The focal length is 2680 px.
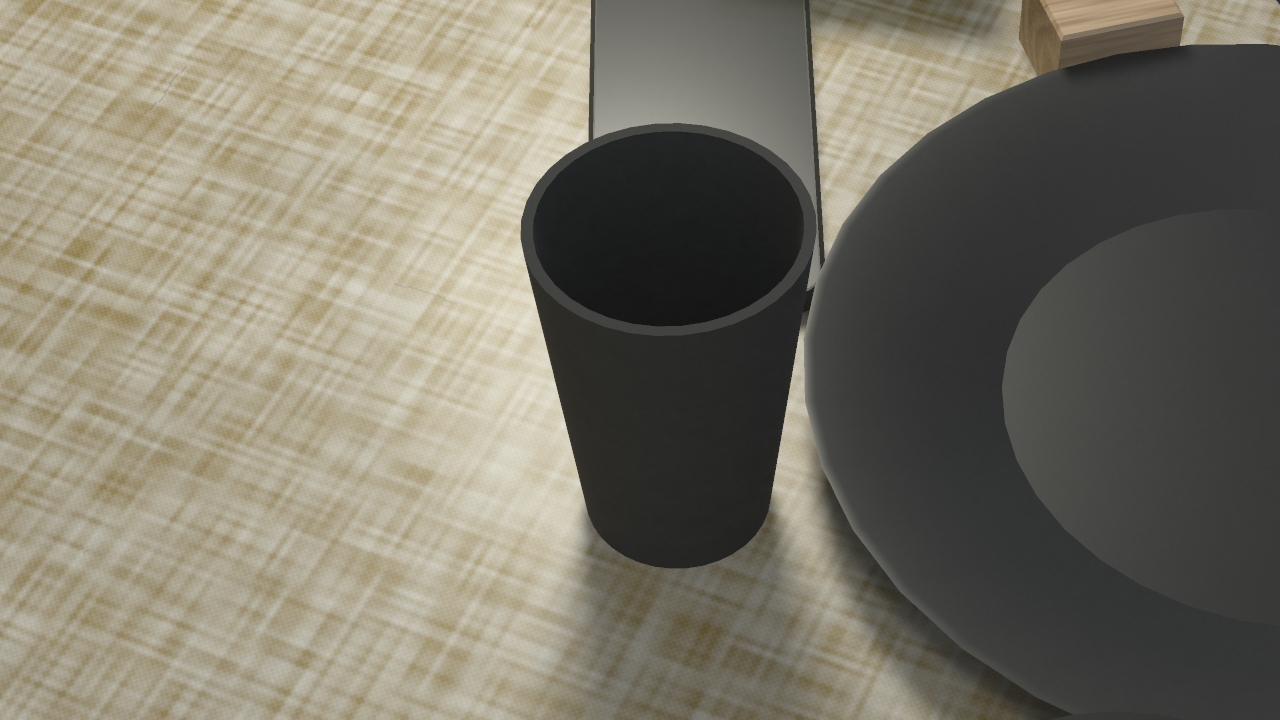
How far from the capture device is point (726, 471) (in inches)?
26.77

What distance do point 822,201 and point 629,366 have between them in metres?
0.178

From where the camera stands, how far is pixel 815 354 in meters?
0.736

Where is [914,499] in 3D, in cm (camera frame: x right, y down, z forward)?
(7.2, 3.7, 70.7)

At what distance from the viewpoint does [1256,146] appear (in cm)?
79.6

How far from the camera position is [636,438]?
66.5cm

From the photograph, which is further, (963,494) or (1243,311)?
(1243,311)

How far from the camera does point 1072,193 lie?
2.583ft

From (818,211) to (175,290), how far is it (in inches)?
7.49

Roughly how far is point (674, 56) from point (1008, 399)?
0.167 m

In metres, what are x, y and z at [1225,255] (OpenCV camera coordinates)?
(0.169, -0.030, 0.776)

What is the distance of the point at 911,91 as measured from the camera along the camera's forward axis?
0.832m

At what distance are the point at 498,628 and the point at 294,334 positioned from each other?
12.3 cm

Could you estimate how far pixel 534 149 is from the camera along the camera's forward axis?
2.691 ft

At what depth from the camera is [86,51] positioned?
0.857 meters

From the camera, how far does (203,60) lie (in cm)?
85.2

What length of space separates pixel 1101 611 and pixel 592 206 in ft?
0.547

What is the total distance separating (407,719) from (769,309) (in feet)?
0.479

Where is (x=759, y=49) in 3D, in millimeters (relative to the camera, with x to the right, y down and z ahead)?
(37, -97, 835)

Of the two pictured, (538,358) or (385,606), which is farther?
(538,358)

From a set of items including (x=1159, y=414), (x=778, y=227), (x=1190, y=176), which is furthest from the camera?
(x=1190, y=176)

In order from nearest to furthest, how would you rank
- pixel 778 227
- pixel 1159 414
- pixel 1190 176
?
pixel 778 227, pixel 1159 414, pixel 1190 176
